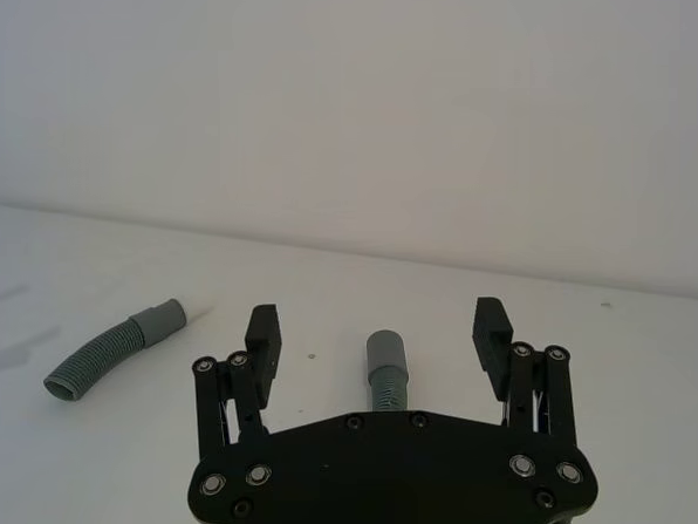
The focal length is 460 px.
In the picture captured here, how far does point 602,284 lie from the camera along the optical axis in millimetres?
442

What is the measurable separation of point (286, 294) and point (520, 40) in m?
0.290

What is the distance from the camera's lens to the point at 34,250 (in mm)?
498

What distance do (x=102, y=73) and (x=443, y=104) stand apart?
1.125 feet

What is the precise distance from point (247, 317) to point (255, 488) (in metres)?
0.307

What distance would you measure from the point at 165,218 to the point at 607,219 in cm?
47.3

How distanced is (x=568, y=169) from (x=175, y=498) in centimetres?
38.3

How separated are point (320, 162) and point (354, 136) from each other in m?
0.045

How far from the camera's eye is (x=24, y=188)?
57.7 centimetres

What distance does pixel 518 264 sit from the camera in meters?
0.456

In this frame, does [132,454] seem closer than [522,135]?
Yes

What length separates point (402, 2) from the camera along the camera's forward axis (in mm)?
357

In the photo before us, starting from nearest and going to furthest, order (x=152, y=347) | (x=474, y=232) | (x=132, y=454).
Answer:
(x=132, y=454)
(x=152, y=347)
(x=474, y=232)

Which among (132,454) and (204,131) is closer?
(132,454)

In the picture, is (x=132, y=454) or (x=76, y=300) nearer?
(x=132, y=454)

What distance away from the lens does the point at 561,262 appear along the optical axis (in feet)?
1.448

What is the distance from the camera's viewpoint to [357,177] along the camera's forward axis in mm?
452

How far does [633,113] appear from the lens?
1.166 ft

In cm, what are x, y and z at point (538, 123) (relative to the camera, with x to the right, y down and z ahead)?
(15.9, -11.6, 37.9)

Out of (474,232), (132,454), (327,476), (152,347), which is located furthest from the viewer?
(474,232)

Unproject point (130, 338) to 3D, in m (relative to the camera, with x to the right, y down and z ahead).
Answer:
(-0.160, 0.056, 0.340)

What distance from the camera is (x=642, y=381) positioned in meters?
0.336

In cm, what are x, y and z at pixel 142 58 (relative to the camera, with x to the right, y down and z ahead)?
(-20.0, -19.8, 44.4)
